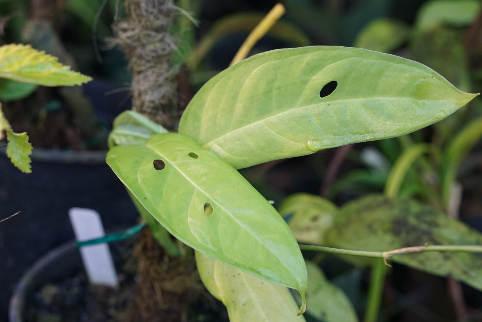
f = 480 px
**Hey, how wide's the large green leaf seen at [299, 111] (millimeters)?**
62 mm, roughly.

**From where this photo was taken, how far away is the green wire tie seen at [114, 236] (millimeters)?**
Its depth is about 394 mm.

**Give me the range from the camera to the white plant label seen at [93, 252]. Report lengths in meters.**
I'd estimate 0.46 m.

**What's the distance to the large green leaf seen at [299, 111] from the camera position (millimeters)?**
Estimated at 303 mm.

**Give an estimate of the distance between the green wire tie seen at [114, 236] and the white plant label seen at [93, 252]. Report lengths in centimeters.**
About 8 cm apart.

